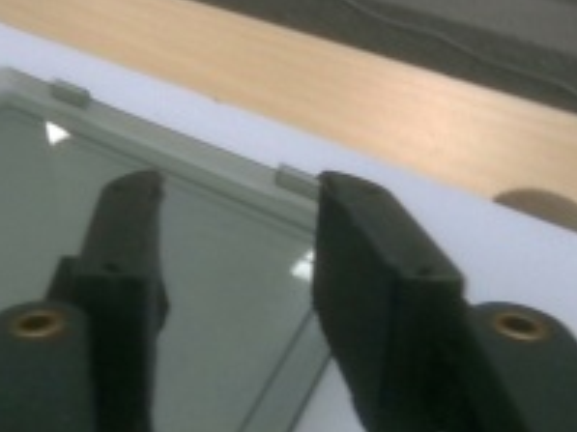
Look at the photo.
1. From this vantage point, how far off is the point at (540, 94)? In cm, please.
129.9
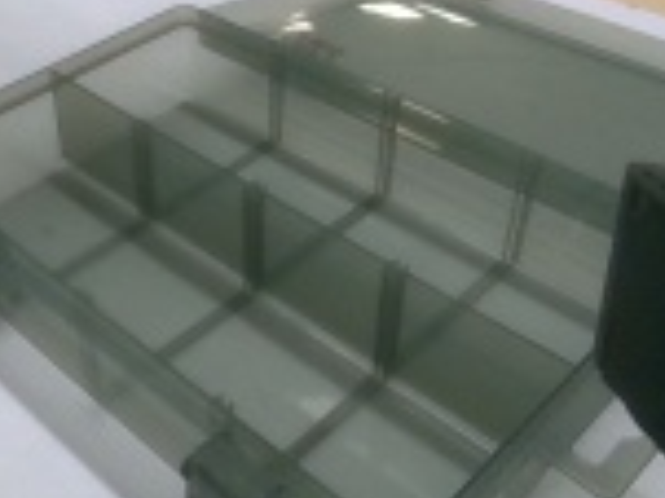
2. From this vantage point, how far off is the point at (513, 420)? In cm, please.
24.7
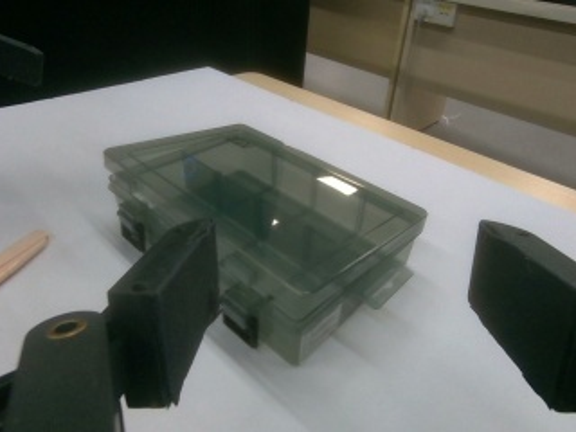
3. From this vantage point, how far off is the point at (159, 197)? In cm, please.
26.1
